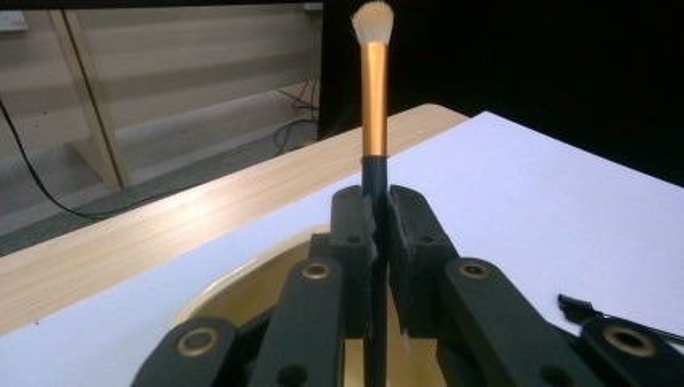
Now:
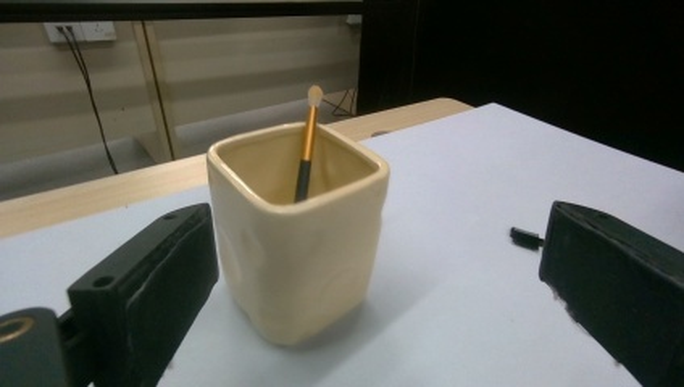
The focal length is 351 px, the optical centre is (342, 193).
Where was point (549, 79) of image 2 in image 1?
[523, 75]
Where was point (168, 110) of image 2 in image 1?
[104, 112]
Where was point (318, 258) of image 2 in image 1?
out of view
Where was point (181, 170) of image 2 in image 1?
[122, 233]
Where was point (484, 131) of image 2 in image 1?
[489, 150]
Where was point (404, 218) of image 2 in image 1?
hidden
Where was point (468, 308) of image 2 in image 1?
out of view
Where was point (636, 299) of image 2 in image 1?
on the gripper
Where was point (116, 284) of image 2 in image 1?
on the gripper
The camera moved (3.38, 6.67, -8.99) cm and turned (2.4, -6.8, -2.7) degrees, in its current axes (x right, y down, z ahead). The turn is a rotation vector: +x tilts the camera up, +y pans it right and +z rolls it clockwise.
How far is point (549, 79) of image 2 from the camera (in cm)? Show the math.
In image 1: (523, 75)
Lens distortion: small
Without the rotation = (523, 75) rotated by (-2.4, 6.8, 2.7) degrees = (582, 93)
Parallax in x = 582 - 549 = 33 px
Pixels from centre = 582 - 342 = 240 px
Depth = (focal length × move right - pixels from centre × move ahead) / parallax = (351 × 3.38 - 240 × (-8.99)) / 33 = (1186.38 - (-2157.6)) / 33 = 3343.98 / 33 = 101.3 cm
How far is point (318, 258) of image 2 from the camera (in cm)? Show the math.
In image 1: out of view, so can't triangulate
Depth ≈ 17.9 cm
